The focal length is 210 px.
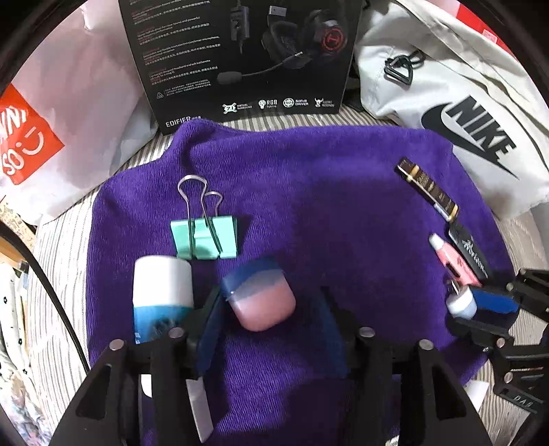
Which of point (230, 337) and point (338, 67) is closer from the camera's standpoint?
point (230, 337)

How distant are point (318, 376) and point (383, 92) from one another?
0.275 metres

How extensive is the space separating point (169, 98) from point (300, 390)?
26.4 cm

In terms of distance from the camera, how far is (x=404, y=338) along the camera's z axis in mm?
111

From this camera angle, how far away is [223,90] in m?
0.167

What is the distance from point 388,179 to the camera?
0.165 m

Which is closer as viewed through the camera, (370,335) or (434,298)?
(370,335)

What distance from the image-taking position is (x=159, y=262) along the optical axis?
0.098m

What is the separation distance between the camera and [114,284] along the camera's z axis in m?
0.110

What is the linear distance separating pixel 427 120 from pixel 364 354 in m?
0.236

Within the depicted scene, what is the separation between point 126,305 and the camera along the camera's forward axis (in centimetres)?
11.1

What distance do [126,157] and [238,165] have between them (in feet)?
0.453

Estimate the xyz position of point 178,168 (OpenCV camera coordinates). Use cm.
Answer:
(-6.4, -4.8, 13.0)

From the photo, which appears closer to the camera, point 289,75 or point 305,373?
point 305,373

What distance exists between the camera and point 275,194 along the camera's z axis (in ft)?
0.513

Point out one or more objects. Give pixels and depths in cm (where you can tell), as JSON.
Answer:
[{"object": "purple towel", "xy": [308, 178], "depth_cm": 16.3}, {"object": "grey Nike bag", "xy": [463, 103]}, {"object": "mint binder clip", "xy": [204, 236], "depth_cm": 12.6}, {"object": "black headset box", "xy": [240, 61], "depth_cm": 14.1}, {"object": "blue lid", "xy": [252, 273], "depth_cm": 11.1}]

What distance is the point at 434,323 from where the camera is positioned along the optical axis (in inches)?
4.47

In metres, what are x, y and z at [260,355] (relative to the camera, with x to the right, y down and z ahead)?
(-0.006, 0.069, 0.111)
